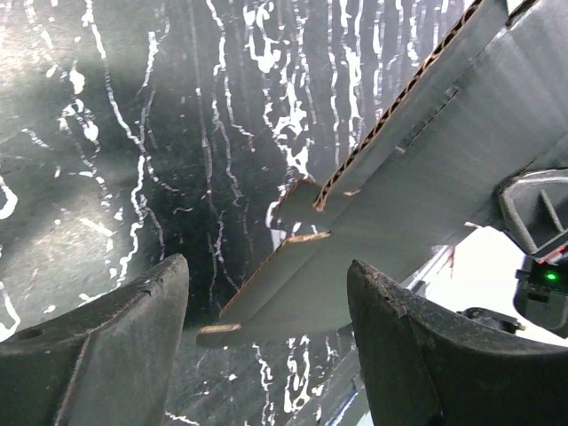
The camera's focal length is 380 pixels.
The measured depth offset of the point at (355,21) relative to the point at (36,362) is 30.1cm.
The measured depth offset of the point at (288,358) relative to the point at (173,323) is 22.0cm.
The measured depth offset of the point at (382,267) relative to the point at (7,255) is 9.2cm.
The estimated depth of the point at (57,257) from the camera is 16.7cm.
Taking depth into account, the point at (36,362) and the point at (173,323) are 7.1cm apart.
